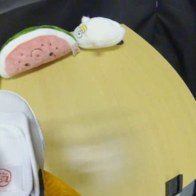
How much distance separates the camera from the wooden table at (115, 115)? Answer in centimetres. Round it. About 39cm
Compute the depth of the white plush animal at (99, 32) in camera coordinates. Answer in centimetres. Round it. About 46cm
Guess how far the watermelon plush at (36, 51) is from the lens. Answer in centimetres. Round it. About 41cm
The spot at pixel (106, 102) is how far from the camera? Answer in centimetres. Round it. About 41cm
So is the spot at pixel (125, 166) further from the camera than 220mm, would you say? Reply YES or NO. YES
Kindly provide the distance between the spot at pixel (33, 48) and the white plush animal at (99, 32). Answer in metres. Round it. About 0.24m
